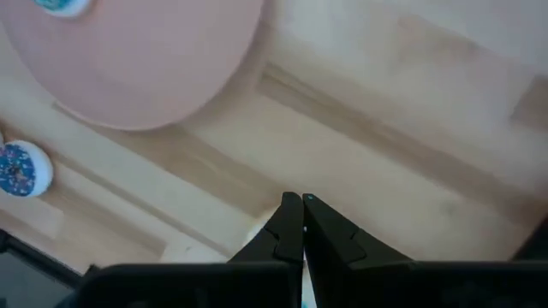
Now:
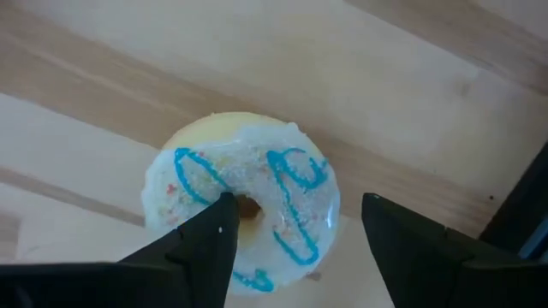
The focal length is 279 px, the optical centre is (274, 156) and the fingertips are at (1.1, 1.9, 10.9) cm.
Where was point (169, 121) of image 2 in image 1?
[259, 200]
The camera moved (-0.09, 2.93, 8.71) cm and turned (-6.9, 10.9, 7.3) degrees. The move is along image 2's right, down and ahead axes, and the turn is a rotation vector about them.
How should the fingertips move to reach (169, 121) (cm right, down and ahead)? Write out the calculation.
Same point in image 1: (259, 200)
Lens distortion: small
Without the rotation = (259, 200) rotated by (6.9, -10.9, -7.3) degrees = (209, 172)
Parallax in y = 172 - 121 = 51 px
Pixels from centre = 172 - 156 = 16 px
Depth = (focal length * move down - pixels from centre * move ahead) / parallax = (279 * 2.93 - 16 * 8.71) / 51 = (817.47 - 139.36) / 51 = 678.11 / 51 = 13.3 cm
Right of the camera = (x - centre x) * depth / focal length = (169 - 274) * 13.3 / 279 = -5.0 cm
Down from the camera = (y - centre y) * depth / focal length = (121 - 156) * 13.3 / 279 = -1.7 cm
Offset = (right, down, depth) - fingertips = (-5.0, -1.7, 13.3) - (1.1, 1.9, 10.9) = (-6.1, -3.6, 2.4) cm
Between the fingers? no
